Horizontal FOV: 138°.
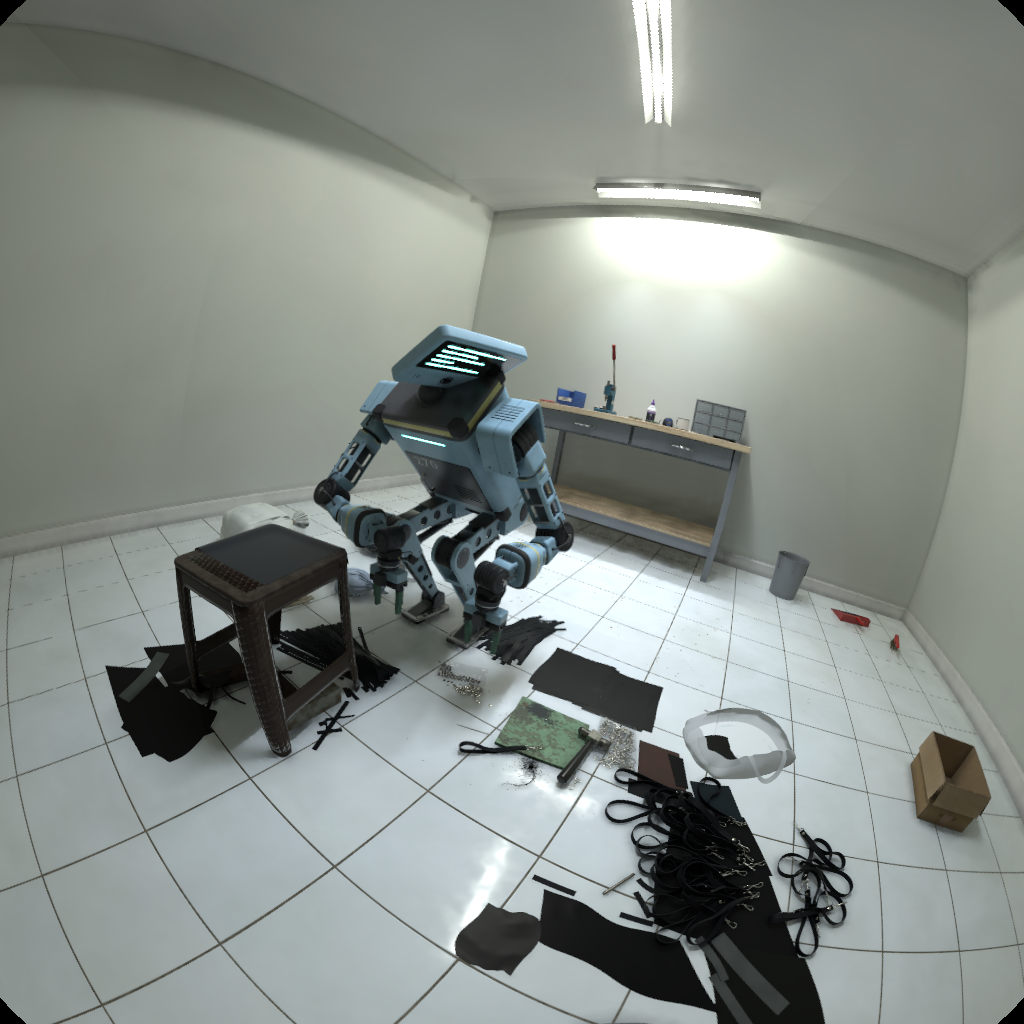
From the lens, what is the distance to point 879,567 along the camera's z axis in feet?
7.427

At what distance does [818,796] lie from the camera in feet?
2.706

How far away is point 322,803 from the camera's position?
28.28 inches

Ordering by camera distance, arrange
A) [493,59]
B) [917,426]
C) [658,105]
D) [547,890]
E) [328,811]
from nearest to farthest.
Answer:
[547,890]
[328,811]
[493,59]
[658,105]
[917,426]

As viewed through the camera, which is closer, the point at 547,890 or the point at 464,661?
the point at 547,890

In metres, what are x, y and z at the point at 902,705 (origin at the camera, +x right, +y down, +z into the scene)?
(1.789, 0.887, 1.216)

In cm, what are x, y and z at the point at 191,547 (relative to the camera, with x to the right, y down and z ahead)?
(-158.3, 17.5, 168.4)

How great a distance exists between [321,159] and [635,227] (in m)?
2.395

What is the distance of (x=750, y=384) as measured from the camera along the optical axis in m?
2.613

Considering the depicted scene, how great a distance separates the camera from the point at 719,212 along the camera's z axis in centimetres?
243.4

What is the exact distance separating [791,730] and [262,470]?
3.007 metres

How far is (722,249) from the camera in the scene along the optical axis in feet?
8.206

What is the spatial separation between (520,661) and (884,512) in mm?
2781

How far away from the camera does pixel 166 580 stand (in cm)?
135.9

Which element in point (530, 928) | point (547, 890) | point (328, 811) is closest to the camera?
point (530, 928)

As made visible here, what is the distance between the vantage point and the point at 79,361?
1.173 meters

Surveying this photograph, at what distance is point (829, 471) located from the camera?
2.405 meters

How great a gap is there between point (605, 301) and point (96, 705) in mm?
3744

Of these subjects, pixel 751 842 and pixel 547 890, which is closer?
pixel 547 890

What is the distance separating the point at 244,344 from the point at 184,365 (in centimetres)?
39.2

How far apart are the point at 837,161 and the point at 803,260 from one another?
975 mm

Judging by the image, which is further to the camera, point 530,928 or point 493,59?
point 493,59

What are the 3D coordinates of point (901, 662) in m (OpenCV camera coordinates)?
(2.220, 0.858, 1.593)
